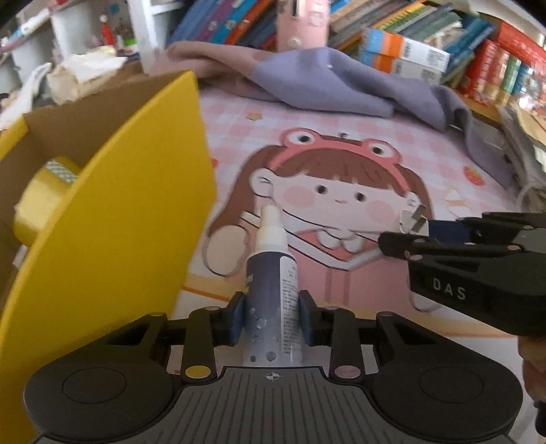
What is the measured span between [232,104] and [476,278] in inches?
13.76

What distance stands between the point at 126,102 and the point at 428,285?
0.213 m

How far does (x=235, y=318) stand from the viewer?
4.20 inches

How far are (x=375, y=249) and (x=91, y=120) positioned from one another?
254mm

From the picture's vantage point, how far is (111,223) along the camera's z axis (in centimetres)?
8.9

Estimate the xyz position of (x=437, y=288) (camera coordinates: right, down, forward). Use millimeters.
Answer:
(73, 24, 96)

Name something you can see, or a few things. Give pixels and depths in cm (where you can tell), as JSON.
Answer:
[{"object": "yellow cardboard box", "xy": [136, 204], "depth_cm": 10.5}, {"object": "cartoon mat", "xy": [341, 143], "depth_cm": 26.7}, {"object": "yellow tape roll", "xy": [44, 202]}, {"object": "dark blue spray bottle", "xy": [273, 297], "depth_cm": 12.6}, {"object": "adapter", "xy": [409, 218], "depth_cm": 17.8}, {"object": "pink cylinder", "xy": [300, 24], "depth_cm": 27.9}]

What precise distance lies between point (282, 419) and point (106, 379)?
0.046 metres

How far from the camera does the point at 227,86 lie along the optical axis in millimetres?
340

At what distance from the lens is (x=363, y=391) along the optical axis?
2.03 inches

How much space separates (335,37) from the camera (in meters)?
0.344

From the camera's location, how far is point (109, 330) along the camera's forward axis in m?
0.091

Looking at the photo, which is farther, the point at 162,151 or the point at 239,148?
the point at 239,148

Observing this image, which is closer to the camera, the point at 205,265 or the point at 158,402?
the point at 158,402

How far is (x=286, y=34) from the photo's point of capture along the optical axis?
303mm

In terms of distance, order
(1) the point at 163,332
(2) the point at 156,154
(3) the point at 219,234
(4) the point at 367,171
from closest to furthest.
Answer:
(1) the point at 163,332 → (2) the point at 156,154 → (3) the point at 219,234 → (4) the point at 367,171

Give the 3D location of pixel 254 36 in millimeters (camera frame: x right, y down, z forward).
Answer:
(-37, -376, 372)

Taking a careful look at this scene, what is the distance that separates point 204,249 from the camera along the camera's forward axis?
7.44 inches
